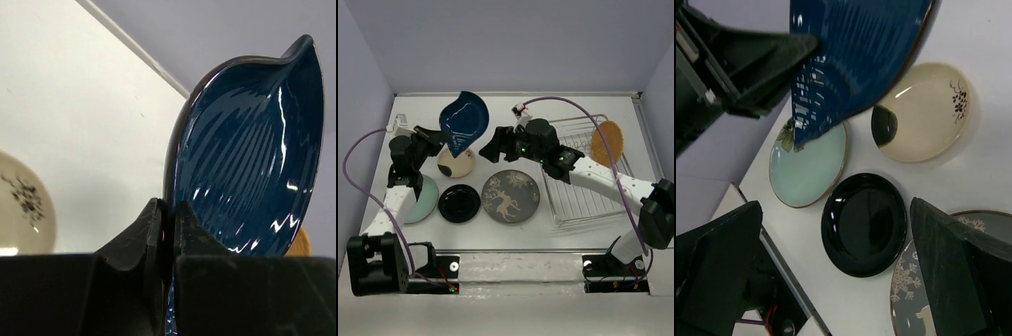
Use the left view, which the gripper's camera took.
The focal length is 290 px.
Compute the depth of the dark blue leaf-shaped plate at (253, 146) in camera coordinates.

178 millimeters.

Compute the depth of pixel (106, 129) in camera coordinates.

436 millimeters.

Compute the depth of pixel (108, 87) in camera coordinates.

462 millimeters.

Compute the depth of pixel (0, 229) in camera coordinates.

279 millimeters.

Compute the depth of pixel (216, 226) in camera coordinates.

172 millimeters.

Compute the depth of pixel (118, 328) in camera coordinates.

59 millimeters.

